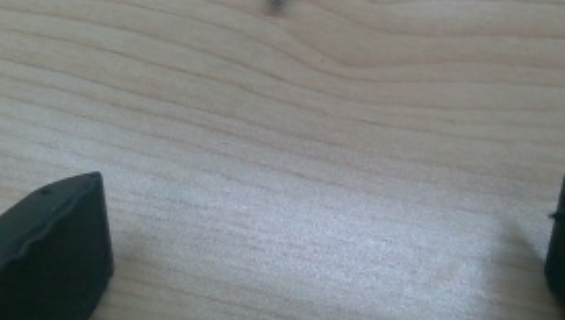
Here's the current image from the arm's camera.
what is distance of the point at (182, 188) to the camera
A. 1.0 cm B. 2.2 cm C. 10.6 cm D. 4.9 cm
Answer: C
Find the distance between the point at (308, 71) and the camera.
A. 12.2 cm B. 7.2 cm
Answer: A
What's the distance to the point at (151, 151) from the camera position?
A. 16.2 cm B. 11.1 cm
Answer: B
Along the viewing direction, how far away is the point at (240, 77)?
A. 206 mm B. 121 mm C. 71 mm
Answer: B
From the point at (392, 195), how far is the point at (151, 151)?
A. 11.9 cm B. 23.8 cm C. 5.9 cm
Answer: C
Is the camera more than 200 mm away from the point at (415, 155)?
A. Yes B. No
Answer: B
